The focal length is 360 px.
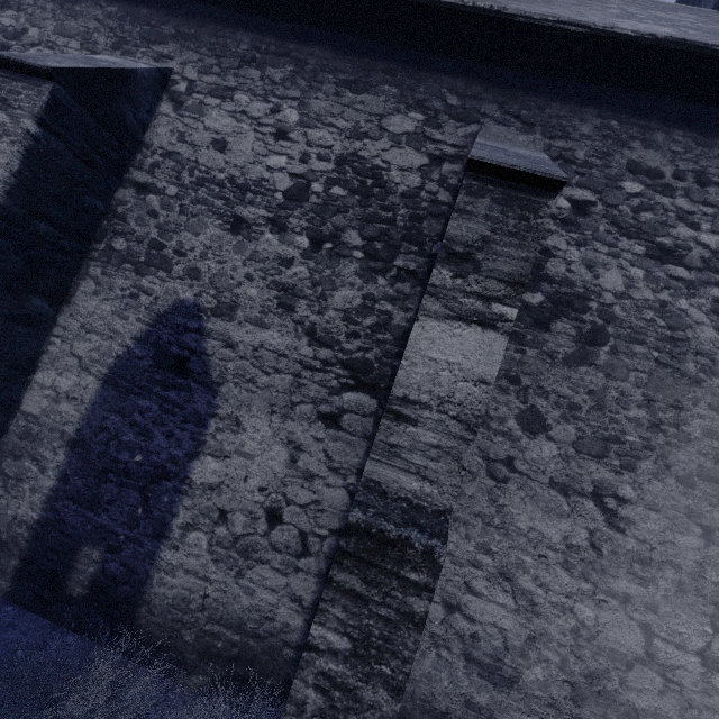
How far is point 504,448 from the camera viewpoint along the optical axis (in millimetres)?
3309

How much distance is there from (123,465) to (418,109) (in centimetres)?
483

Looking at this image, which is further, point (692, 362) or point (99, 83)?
point (99, 83)

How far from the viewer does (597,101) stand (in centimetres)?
373

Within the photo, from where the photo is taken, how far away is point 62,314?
3906 millimetres

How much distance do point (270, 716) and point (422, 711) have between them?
1276 mm

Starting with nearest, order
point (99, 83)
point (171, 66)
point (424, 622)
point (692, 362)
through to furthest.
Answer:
point (424, 622) < point (692, 362) < point (99, 83) < point (171, 66)

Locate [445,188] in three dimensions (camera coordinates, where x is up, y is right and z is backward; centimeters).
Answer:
(178, 89, -373)

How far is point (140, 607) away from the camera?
3.38 m

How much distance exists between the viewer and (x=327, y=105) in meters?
4.00

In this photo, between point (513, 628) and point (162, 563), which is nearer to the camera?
point (513, 628)

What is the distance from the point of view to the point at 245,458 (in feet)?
11.5

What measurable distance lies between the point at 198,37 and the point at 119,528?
556 centimetres

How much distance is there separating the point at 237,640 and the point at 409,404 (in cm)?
282

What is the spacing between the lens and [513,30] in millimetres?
3520

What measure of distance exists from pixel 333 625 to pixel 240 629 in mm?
1763

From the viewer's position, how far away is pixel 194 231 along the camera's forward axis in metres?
3.91

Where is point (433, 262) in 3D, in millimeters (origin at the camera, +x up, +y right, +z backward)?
(981, 743, -3629)

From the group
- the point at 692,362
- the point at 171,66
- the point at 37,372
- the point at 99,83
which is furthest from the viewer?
the point at 171,66

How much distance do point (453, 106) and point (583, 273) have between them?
2250mm

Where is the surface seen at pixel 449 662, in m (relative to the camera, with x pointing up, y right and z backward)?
(-2.61, 0.78, -3.10)

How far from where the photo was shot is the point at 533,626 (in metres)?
3.08

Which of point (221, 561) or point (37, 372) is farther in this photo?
point (37, 372)
